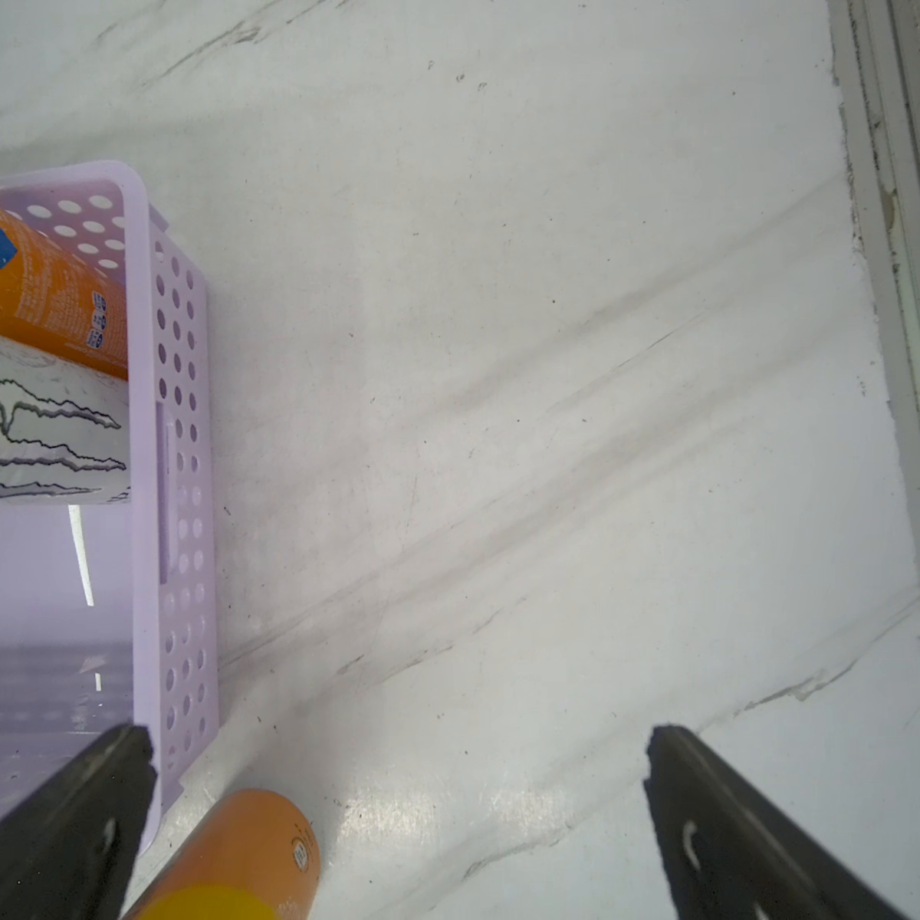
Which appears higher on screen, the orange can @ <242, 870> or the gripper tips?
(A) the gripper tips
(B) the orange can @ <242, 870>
A
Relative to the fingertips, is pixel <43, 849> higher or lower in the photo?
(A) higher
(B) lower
B
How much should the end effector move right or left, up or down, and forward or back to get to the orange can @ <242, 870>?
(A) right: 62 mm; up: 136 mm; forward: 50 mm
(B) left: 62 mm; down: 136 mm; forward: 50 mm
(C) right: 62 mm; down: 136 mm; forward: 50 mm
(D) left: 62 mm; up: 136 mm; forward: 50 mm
B
